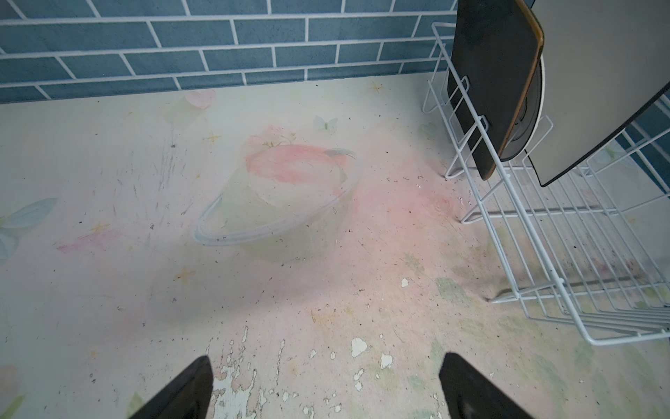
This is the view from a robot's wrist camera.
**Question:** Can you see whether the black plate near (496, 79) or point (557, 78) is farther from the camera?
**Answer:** point (557, 78)

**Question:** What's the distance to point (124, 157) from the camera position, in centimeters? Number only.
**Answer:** 36.3

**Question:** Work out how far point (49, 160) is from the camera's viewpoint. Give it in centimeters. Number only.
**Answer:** 35.1

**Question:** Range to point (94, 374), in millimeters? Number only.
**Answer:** 250

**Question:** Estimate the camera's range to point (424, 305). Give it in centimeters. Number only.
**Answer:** 30.9

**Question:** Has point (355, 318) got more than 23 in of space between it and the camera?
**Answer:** No.

